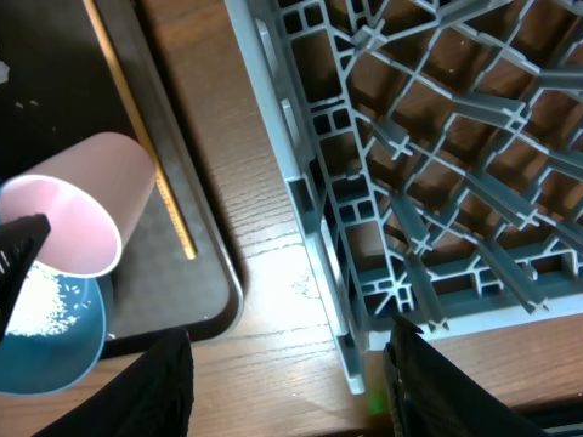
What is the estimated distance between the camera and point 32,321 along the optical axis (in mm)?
363

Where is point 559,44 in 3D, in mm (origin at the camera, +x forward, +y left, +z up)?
(248, -167, 109)

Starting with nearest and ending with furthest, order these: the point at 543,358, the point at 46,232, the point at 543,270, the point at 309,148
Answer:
1. the point at 309,148
2. the point at 46,232
3. the point at 543,270
4. the point at 543,358

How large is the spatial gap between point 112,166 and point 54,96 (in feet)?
0.324

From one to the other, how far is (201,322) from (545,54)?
32.9 centimetres

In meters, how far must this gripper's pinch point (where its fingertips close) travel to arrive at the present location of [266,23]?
0.164

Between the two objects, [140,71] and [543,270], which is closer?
[140,71]

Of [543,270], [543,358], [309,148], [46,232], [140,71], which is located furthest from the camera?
[543,358]

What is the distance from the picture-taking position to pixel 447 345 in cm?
33.9

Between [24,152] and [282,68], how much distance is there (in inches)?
9.28

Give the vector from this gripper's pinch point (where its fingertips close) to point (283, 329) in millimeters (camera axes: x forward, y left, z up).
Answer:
(255, 5, -64)

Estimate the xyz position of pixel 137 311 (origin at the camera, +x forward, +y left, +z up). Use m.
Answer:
(0.354, 0.139, -0.084)

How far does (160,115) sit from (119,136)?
0.033m

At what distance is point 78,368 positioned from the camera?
0.332m

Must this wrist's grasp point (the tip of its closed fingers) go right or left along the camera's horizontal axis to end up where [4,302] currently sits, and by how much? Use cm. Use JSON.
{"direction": "left", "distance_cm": 16.1}

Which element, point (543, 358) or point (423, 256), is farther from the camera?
point (543, 358)

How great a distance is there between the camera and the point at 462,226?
11.51 inches

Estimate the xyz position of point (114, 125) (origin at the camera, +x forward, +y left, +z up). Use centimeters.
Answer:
(29.3, 13.4, 7.0)

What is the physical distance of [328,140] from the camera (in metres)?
0.276

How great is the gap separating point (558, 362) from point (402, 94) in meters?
0.266

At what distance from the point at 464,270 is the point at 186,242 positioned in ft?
0.711

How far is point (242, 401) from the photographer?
38.5 cm

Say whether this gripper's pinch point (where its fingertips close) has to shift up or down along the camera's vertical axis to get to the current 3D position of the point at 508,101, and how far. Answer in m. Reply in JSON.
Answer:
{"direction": "up", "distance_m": 0.091}

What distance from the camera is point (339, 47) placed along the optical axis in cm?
25.3

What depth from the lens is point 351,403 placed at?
37.3 cm

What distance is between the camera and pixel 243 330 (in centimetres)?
35.4

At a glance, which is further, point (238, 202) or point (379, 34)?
point (238, 202)
